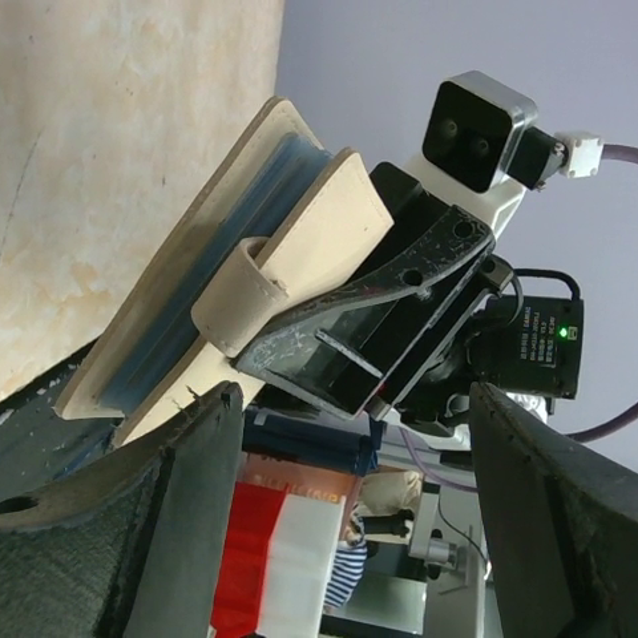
Quick one: fingertip distance to the holder seen at (339, 218)? A rough figure will do.
0.05 m.

